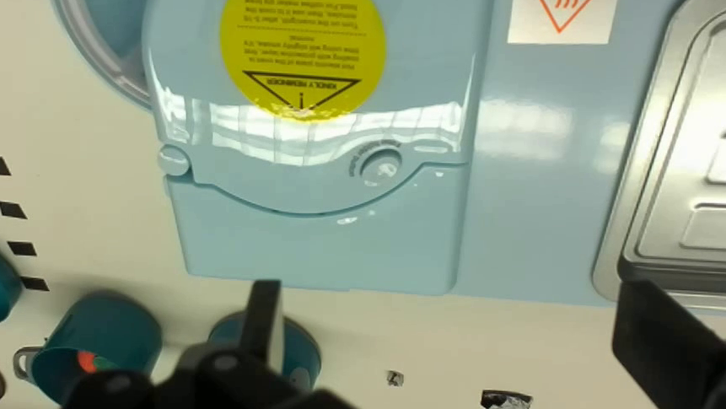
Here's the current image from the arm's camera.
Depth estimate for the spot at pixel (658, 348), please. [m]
I'd estimate 0.142 metres.

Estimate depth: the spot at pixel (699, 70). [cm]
It's 23.7 centimetres away.

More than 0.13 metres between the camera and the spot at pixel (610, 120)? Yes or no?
Yes

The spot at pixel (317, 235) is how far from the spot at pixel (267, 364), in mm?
Best guess: 169 millimetres.

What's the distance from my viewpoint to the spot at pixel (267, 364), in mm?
Roughly 124 millimetres.

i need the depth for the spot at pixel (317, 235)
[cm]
The camera is 29.2 centimetres from the spot at pixel (317, 235).

